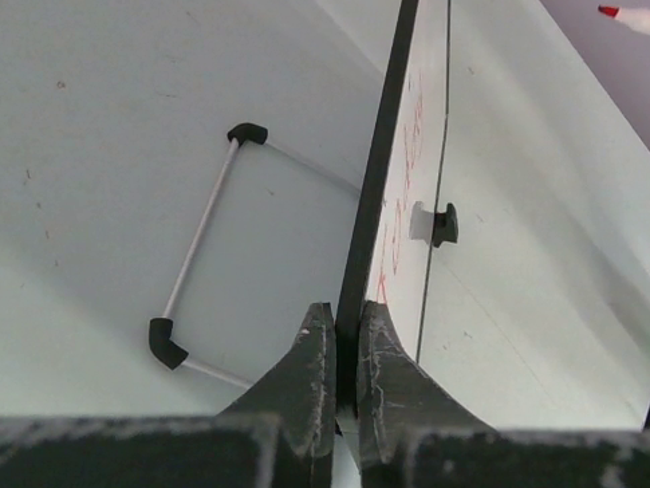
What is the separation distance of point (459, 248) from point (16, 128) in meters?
0.297

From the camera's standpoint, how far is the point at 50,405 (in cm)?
25.1

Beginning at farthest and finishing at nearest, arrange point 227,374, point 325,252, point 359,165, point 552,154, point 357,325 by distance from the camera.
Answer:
1. point 552,154
2. point 359,165
3. point 325,252
4. point 227,374
5. point 357,325

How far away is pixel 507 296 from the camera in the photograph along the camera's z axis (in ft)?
1.452

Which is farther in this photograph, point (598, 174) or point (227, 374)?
point (598, 174)

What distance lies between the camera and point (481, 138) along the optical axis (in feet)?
1.657

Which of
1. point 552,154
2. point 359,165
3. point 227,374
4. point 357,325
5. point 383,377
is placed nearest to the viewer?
point 383,377

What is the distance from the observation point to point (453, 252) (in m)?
0.427

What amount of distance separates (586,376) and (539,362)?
0.058 meters

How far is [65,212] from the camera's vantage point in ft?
0.940

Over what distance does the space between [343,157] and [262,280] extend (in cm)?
11.9

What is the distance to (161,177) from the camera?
0.321 meters

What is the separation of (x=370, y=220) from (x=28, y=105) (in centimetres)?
22.9

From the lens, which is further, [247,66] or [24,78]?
[247,66]

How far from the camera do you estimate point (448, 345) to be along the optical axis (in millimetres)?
389

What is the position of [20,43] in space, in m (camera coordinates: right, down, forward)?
(-0.158, -0.104, 0.307)

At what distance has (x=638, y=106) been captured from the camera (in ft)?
2.355

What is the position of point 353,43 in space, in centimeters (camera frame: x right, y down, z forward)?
(2.3, -15.9, 45.6)

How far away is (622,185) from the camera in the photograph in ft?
2.057

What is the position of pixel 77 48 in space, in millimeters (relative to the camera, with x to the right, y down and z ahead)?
(-136, -107, 324)

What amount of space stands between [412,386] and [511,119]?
1.662 feet

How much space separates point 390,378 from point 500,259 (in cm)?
38.7

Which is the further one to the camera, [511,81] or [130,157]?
[511,81]
